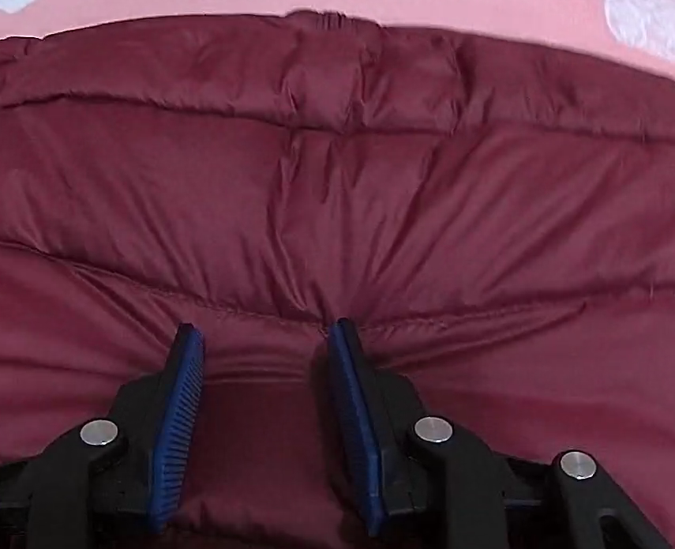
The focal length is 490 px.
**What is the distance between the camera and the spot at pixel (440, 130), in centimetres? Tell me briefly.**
The z-distance from the camera to the spot at pixel (440, 130) is 15.1 cm.

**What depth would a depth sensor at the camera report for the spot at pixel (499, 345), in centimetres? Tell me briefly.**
Measured from the camera, the spot at pixel (499, 345) is 11.6 cm away.

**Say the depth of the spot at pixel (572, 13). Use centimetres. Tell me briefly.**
The distance between the lens and the spot at pixel (572, 13) is 29.2 cm.

